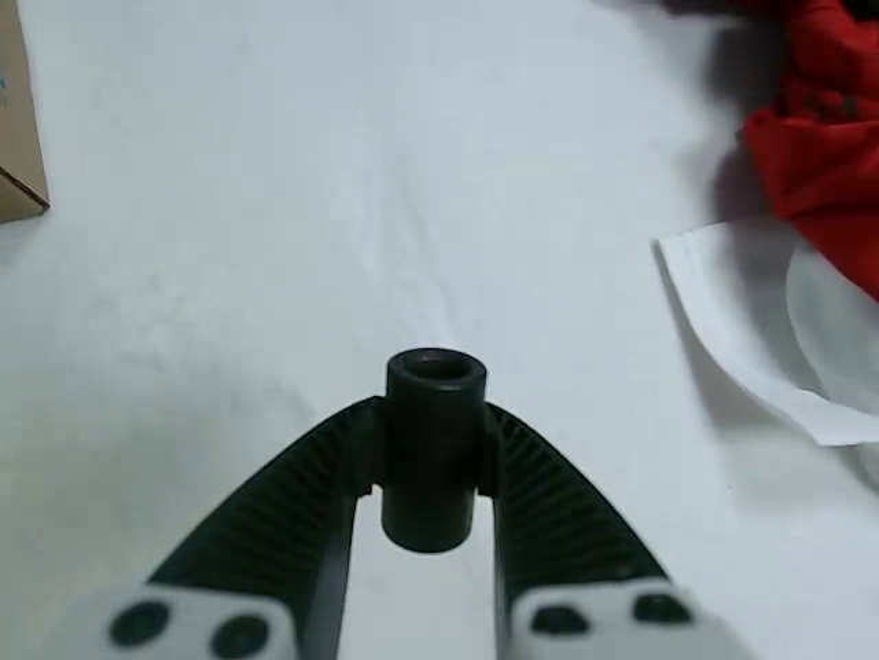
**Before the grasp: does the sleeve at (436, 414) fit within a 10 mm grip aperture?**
no

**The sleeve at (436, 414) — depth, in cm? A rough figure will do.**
13 cm

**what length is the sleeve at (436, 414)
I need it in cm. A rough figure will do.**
5 cm

